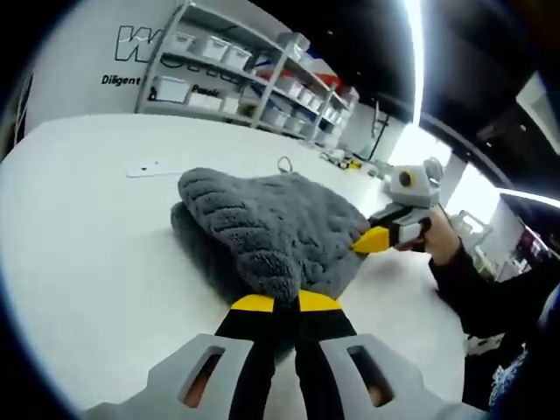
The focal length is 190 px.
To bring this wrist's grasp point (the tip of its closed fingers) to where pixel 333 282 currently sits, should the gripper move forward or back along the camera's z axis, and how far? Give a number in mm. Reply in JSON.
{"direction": "forward", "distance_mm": 25}

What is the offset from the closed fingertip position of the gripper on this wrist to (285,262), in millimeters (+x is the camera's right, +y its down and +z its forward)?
(4, -21, -25)

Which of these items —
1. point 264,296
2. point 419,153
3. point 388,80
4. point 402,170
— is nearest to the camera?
point 264,296

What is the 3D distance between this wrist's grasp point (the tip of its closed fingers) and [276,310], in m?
0.037

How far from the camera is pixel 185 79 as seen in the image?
5.591 ft

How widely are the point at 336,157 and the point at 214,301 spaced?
1.063 meters

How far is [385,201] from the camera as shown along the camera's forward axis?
0.766m

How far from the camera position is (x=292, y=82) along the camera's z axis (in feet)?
7.778

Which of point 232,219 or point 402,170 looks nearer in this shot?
point 232,219

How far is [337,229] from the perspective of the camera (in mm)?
198

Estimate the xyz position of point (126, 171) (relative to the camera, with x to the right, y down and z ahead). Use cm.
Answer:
(-23.7, -5.7, 20.1)

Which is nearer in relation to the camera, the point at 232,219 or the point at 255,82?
the point at 232,219

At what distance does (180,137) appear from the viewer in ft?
1.407

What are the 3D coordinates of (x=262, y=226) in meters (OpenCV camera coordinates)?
(-0.013, 0.010, 0.110)

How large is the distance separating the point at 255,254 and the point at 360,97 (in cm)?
615.3

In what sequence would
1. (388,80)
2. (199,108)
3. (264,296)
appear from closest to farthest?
(264,296), (199,108), (388,80)

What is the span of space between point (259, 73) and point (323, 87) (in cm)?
128.7

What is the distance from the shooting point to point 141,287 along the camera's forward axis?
0.323 feet

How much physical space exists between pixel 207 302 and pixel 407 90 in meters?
4.700

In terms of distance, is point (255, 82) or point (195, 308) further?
point (255, 82)

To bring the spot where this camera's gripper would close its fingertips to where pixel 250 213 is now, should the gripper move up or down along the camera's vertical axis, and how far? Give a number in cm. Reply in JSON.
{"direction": "up", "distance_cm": 4.8}

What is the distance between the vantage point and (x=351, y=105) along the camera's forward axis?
4.089 meters

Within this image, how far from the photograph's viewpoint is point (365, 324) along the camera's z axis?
14.8 cm

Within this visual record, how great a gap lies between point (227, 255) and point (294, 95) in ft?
10.068

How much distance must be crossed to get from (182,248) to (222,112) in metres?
2.326

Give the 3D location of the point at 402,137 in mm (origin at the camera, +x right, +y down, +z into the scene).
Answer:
(3677, -2208, 4514)

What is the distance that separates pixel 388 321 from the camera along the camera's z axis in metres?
0.159
